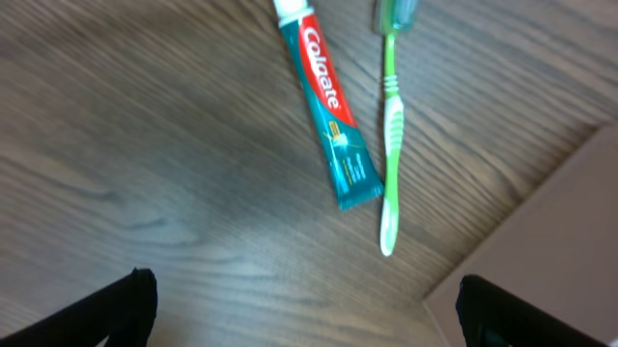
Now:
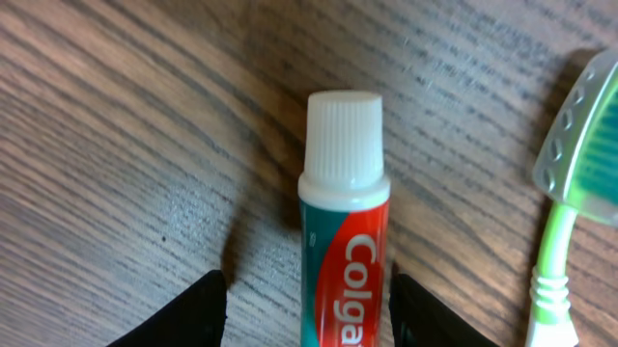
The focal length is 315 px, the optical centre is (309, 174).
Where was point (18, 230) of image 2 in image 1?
[135, 71]
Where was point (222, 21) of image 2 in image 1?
out of view
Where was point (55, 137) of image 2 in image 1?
[158, 18]
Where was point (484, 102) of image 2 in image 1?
out of view
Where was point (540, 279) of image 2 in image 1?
[385, 78]
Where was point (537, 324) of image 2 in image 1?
[386, 101]
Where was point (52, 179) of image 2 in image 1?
[154, 41]
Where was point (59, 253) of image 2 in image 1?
[154, 83]
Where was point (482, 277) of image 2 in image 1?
[363, 86]
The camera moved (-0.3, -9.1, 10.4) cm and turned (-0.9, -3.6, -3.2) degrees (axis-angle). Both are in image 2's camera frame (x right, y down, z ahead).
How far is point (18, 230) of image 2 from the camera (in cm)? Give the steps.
Same point in image 1: (135, 71)
Lens distortion: small
Corrected for the turn = (135, 71) rotated by (0.9, 3.6, 3.2) degrees = (165, 60)
Disparity in y = 60 - 230 = -170 px
Pixels from centre = 60 - 174 = -114 px
Depth = (focal length × move down - pixels from centre × move ahead) / disparity = (315 × (-9.1) - (-114) × 10.4) / (-170) = (-2866.5 - (-1185.6)) / (-170) = -1680.9 / (-170) = 9.9 cm
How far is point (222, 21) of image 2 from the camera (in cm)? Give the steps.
Same point in image 1: out of view, so can't triangulate
Depth ≈ 7.5 cm
